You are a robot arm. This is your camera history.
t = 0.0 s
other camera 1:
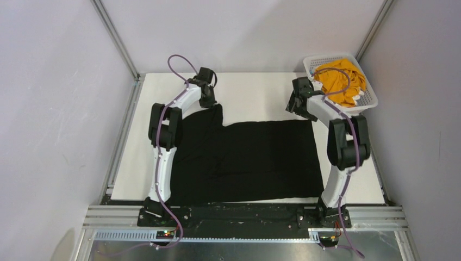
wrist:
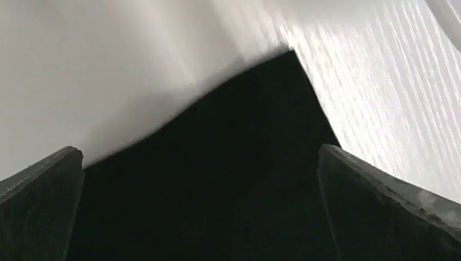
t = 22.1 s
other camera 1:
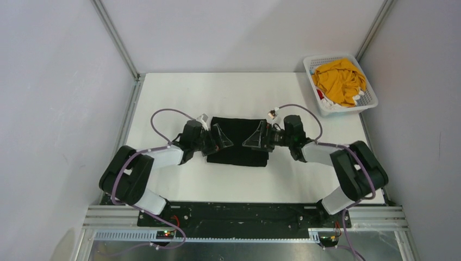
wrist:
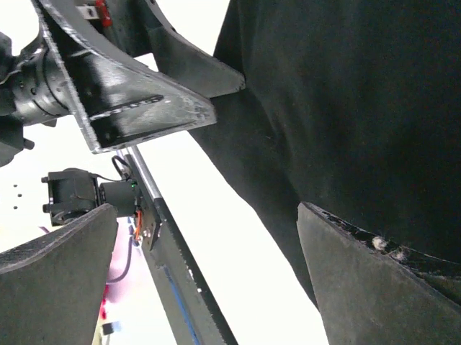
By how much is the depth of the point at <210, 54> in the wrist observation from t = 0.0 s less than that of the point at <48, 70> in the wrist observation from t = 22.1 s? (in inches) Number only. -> 1.4
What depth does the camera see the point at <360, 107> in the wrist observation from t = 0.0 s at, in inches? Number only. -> 8.1
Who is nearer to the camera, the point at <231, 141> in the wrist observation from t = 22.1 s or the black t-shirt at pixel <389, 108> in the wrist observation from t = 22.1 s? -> black t-shirt at pixel <389, 108> in the wrist observation from t = 22.1 s
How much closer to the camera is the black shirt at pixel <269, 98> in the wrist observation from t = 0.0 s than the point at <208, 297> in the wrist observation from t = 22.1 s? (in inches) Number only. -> 6.2
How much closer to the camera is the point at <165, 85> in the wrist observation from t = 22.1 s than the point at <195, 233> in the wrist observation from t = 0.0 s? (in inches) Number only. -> 1.2
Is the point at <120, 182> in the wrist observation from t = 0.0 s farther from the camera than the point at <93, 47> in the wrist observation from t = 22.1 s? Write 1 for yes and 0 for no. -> 1
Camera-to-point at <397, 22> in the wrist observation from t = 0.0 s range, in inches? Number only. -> 7.7
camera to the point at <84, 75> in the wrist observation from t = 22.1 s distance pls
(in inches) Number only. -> 7.4
